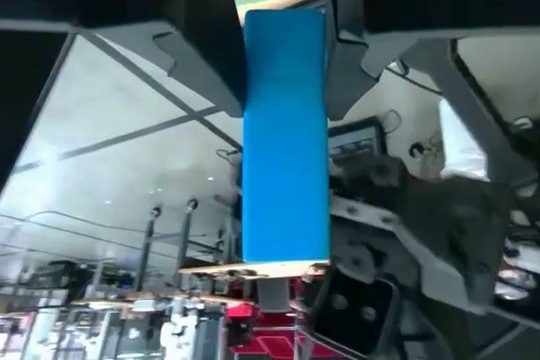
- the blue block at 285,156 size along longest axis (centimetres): 7
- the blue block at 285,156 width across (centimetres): 2
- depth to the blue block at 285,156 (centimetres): 9
